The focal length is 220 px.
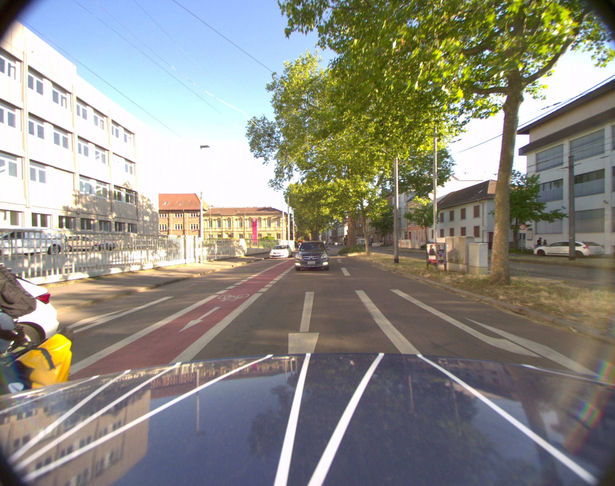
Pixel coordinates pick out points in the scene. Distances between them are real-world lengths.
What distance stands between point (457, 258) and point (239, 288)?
28.7 ft

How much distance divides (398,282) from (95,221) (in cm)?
3707

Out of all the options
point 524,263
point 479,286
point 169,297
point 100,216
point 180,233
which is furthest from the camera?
point 180,233

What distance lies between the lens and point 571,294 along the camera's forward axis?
5.97 metres

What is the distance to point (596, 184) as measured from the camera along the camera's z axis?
20803 mm

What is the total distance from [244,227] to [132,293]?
58049 millimetres

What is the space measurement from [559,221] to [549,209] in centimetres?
439

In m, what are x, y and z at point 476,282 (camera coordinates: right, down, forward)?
(5.76, 1.26, 7.42)

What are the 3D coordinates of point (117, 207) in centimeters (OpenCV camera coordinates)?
(-2785, -556, 3143)

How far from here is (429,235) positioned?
47694 millimetres

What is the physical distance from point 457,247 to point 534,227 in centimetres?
2773

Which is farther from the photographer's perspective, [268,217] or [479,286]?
[268,217]

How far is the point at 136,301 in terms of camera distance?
678 cm

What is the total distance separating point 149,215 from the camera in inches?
1493

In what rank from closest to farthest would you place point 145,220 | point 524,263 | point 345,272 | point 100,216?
point 345,272 < point 524,263 < point 100,216 < point 145,220

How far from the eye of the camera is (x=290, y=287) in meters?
7.98

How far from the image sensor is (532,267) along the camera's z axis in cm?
1352

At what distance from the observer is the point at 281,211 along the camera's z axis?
6427 cm

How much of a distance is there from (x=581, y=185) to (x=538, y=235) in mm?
6379

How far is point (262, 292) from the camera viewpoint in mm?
7276

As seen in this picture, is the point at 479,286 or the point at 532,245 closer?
the point at 479,286

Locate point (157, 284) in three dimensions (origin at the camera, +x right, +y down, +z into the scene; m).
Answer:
(-6.32, 1.64, 9.03)

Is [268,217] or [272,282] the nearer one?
[272,282]
